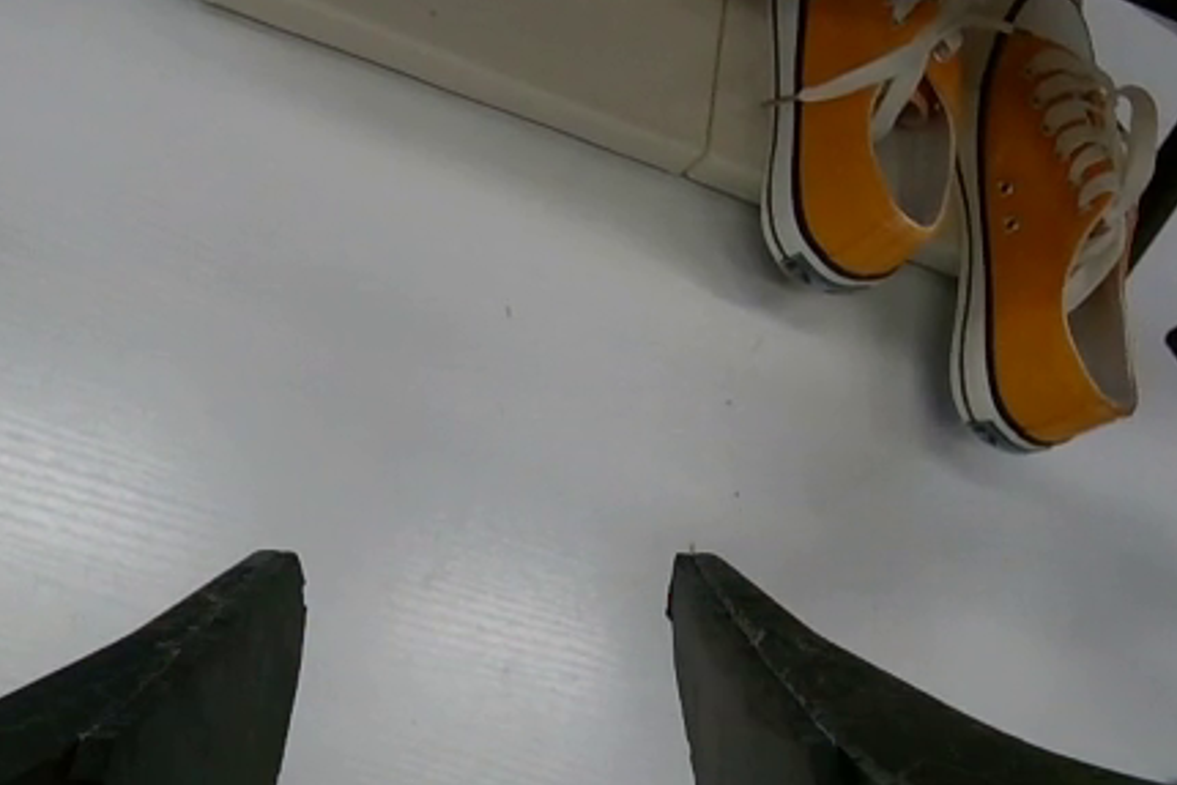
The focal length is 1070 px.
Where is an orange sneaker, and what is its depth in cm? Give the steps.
Pixel: (1052, 168)
Endpoints: (964, 213), (1130, 225)
Span in pixels = sqrt((1130 - 964)**2 + (225 - 213)**2) = 166 px
True span ~ 7.2 cm
Depth = focal length * true span / span in pixels = 1070 * 7.2 / 166 = 46.4 cm
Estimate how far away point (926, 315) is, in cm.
55.7
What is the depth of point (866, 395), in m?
0.53
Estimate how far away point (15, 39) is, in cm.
40.8
